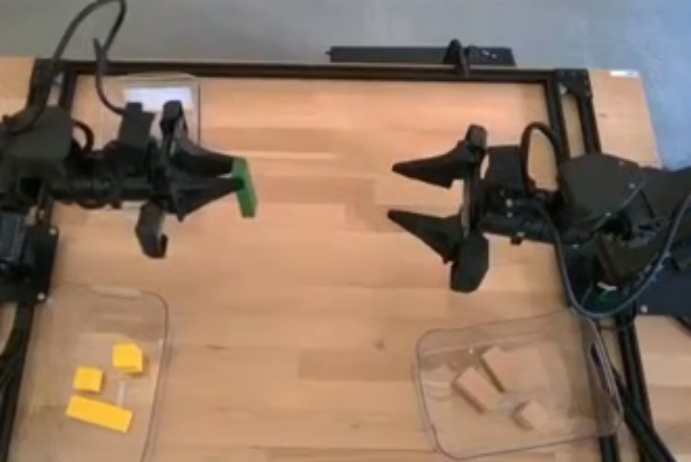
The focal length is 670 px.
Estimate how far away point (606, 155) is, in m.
0.621
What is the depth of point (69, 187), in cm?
69.7
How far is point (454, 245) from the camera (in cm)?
65.8
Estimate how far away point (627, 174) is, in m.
0.614
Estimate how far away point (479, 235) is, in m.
0.650
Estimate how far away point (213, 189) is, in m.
0.696
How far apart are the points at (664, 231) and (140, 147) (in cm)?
68.3
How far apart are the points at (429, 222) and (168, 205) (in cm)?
26.8
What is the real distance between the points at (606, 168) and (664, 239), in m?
0.339
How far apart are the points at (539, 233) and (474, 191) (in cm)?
7.7
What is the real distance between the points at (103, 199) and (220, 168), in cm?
12.8
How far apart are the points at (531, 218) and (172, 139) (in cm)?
39.1
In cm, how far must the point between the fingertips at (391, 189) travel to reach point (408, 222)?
4.5
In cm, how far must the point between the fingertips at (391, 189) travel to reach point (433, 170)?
5.5
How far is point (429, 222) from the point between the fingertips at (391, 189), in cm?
5.9
